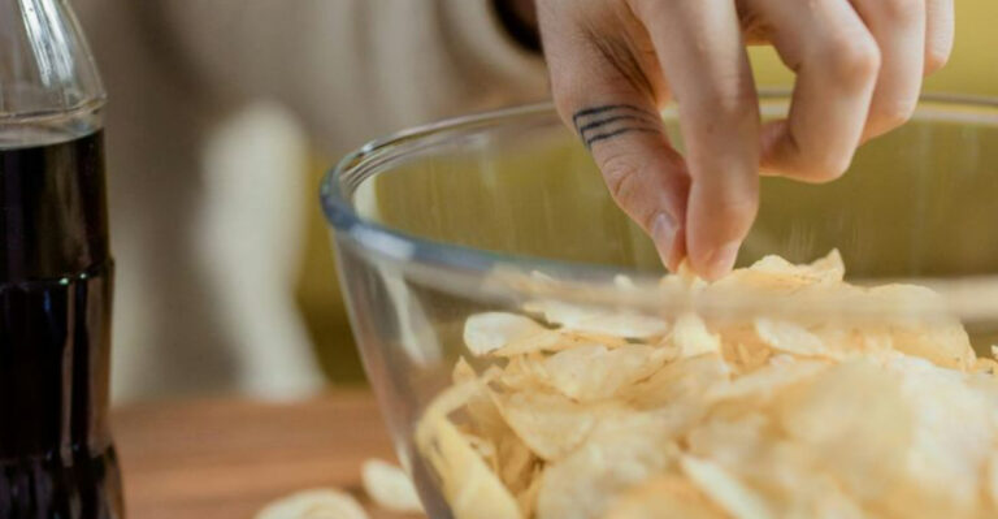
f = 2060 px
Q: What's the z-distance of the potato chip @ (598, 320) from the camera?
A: I'd say 60.3 cm.
